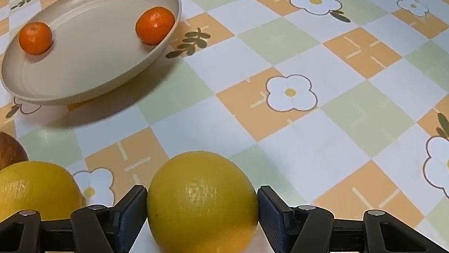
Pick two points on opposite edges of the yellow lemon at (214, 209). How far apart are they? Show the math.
Physical size ≈ 4.5 cm
Edge pixels: (147, 209), (258, 209)
Size in the image = 258 − 147 = 111 px
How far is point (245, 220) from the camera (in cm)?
12.1
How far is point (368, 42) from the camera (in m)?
0.262
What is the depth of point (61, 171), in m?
0.171
